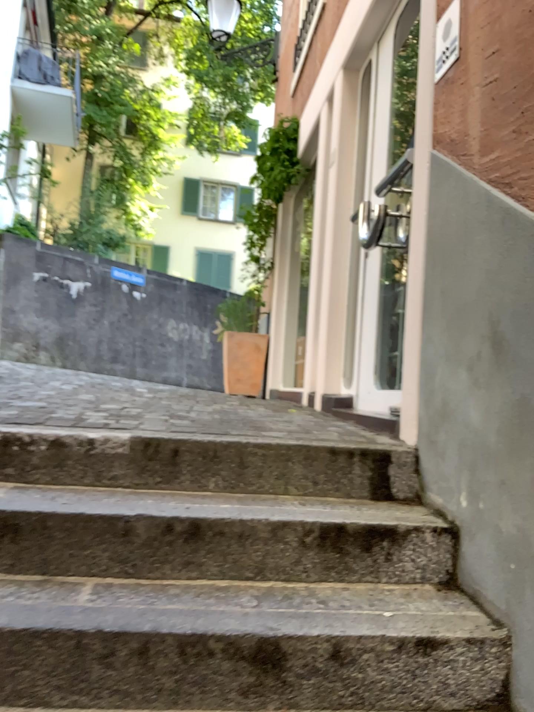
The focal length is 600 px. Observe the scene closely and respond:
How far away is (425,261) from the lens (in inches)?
76.3

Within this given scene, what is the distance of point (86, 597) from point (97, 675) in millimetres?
177

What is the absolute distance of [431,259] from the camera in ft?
6.24

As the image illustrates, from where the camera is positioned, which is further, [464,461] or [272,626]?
[464,461]

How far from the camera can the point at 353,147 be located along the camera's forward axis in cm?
370

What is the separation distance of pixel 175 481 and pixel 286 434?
0.44 metres

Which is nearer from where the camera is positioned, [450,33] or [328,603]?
[328,603]

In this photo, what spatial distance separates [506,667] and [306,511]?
0.58 m

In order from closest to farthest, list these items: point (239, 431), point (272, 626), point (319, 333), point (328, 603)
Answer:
point (272, 626)
point (328, 603)
point (239, 431)
point (319, 333)

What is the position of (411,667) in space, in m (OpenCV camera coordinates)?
(0.31, 0.67, 1.28)

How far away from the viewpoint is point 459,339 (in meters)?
1.66

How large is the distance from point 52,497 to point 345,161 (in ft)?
9.71

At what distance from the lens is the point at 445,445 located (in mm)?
1707

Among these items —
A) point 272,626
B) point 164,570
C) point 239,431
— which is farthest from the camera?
point 239,431

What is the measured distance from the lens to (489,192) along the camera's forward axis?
5.10 feet

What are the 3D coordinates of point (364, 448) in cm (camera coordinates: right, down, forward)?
(30, 30, 190)

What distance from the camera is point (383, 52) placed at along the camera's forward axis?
324 centimetres

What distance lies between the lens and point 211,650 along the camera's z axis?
4.06ft

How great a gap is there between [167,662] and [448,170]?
1.54 m

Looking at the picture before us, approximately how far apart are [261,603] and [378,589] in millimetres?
324

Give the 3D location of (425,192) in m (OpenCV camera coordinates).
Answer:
(0.52, -0.53, 1.97)

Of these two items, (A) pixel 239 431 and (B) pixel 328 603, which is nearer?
(B) pixel 328 603

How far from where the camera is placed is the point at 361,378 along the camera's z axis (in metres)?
3.05
